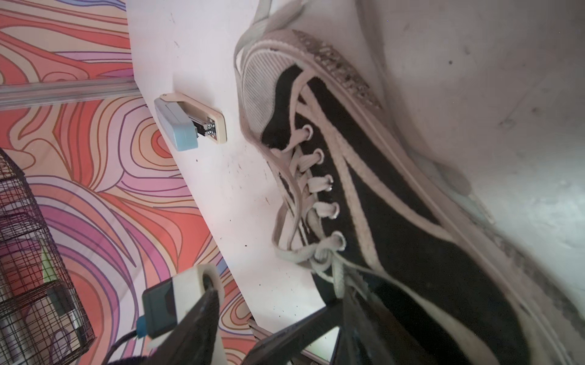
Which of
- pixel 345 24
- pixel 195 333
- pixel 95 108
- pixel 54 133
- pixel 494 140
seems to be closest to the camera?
pixel 195 333

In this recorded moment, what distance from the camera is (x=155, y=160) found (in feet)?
1.91

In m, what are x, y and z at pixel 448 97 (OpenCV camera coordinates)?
(0.087, -0.042, 0.107)

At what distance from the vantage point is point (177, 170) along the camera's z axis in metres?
0.60

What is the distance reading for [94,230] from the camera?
47.7 centimetres

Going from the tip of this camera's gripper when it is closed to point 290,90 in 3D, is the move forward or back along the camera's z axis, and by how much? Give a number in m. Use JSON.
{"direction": "forward", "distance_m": 0.027}

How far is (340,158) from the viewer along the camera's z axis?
0.326 ft

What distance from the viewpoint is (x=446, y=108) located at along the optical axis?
10.9 centimetres

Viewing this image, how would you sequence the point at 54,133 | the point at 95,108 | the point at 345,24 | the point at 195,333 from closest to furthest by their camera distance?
the point at 195,333 < the point at 345,24 < the point at 54,133 < the point at 95,108

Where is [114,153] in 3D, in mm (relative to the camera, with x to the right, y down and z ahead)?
(-449, -72, 543)

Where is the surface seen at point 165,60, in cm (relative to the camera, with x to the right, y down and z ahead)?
(-21.6, -20.8, 37.5)

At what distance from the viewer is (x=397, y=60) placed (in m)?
0.12

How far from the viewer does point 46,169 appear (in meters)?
0.47

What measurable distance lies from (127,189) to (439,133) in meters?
0.65

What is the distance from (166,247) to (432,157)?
592 millimetres

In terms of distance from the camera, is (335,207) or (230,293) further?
(230,293)

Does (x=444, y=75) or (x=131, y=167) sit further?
(x=131, y=167)

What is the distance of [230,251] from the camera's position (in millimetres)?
467

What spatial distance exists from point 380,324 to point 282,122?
11.1 cm

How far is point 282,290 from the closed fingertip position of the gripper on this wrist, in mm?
266

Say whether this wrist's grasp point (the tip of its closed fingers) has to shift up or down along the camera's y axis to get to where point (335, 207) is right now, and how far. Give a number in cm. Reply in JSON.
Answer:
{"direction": "up", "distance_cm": 3.9}

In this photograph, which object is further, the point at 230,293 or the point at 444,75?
the point at 230,293

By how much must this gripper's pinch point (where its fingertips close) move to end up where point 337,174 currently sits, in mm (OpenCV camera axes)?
(26, -55, 7)

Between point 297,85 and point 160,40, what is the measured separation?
38.2 centimetres

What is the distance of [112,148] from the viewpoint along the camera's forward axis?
0.55 m

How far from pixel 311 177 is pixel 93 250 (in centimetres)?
58.6

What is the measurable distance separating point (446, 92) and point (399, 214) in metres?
0.07
